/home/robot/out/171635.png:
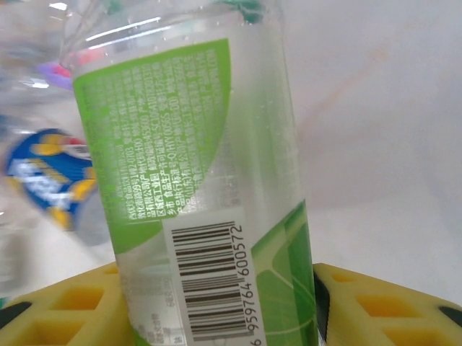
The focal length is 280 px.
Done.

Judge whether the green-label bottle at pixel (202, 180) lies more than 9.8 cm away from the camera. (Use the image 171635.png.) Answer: No
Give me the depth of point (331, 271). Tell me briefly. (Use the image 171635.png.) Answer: Looking through the camera, point (331, 271) is about 8 cm away.
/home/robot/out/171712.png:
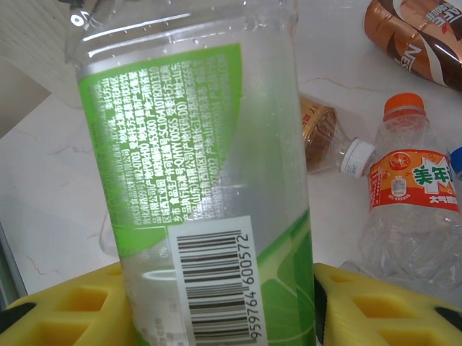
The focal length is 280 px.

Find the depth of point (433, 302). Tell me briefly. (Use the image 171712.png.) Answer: The camera is separated from point (433, 302) by 6 cm.
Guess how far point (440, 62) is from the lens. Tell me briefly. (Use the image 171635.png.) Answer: Point (440, 62) appears at a camera distance of 19 cm.
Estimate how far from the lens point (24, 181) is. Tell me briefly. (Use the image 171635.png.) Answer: From the lens, point (24, 181) is about 18 cm away.
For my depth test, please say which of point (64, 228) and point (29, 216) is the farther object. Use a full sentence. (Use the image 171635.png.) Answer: Comparing how far point (64, 228) and point (29, 216) are from the camera, the farther is point (29, 216).
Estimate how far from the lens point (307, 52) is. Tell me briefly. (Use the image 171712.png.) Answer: The distance from the camera to point (307, 52) is 36 cm.
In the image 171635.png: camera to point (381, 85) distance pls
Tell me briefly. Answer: Point (381, 85) has a depth from the camera of 19 cm.
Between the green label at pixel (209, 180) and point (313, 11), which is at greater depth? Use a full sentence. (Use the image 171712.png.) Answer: Between the green label at pixel (209, 180) and point (313, 11), the more distant from the lens is point (313, 11).
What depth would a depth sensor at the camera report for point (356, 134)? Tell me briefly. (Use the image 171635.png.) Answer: The range from the camera to point (356, 134) is 19 cm.
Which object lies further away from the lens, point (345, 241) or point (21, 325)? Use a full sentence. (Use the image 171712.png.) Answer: Out of point (345, 241) and point (21, 325), the one further from the camera is point (345, 241).
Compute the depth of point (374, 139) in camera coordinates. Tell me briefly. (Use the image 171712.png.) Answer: Point (374, 139) lies at roughly 27 cm from the camera.
